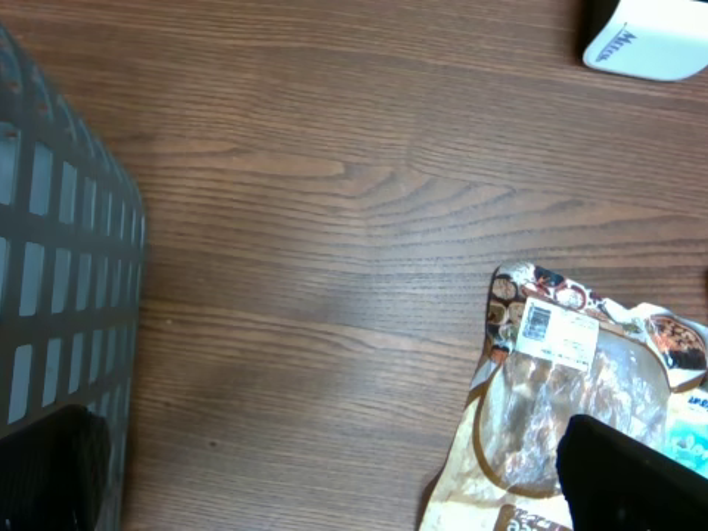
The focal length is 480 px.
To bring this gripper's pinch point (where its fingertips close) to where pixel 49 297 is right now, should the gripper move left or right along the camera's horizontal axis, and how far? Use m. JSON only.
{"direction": "left", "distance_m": 0.110}

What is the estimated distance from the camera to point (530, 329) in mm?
341

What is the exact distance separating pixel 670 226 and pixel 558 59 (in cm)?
15.8

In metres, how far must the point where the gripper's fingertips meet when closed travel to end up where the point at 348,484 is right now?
0.287

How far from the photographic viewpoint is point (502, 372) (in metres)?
0.349

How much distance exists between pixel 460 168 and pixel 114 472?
1.061 ft

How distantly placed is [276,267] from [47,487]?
0.282 metres

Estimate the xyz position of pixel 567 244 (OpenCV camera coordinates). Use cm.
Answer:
(16.4, -1.6, 37.6)

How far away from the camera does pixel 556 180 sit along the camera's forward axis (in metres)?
0.379

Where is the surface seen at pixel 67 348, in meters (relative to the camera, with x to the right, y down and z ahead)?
(-0.121, 0.035, 0.195)

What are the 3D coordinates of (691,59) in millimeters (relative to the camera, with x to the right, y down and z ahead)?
(245, -150, 358)

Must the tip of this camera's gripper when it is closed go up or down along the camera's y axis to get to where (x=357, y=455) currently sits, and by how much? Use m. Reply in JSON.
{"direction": "down", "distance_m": 0.106}

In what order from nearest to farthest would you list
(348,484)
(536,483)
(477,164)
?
(536,483)
(348,484)
(477,164)

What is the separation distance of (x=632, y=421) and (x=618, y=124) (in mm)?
225

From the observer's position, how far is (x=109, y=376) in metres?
0.263

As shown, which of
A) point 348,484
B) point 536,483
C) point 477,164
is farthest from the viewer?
point 477,164

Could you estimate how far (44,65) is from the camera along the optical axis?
1.153 ft

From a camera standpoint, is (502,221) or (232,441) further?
(502,221)

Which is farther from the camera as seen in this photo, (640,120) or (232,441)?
(640,120)

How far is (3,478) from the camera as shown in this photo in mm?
67

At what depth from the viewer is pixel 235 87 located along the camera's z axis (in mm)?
363

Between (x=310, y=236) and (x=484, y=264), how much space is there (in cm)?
13.4

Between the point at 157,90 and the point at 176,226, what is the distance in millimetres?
106

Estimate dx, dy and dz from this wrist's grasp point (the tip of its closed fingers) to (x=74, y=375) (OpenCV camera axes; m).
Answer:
(-0.119, 0.015, 0.112)

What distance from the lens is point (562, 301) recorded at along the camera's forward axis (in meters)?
0.346

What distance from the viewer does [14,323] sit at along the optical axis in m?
0.149
